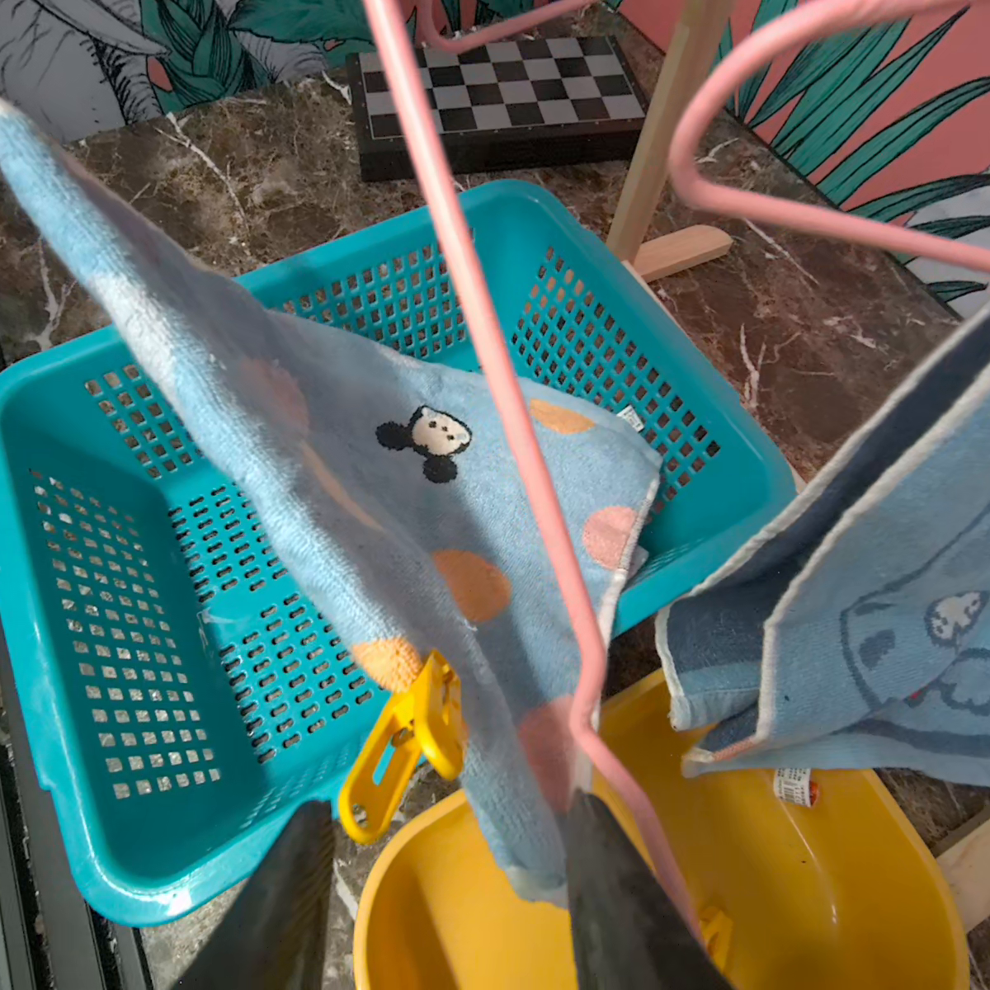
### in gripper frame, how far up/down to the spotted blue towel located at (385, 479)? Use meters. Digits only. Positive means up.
-0.021

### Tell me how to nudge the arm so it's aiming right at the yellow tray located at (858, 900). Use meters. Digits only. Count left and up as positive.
-0.204, -0.194

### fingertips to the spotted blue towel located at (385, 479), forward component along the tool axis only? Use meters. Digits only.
0.185

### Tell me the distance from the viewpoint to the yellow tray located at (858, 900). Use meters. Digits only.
0.272

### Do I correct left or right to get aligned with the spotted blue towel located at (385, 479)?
left

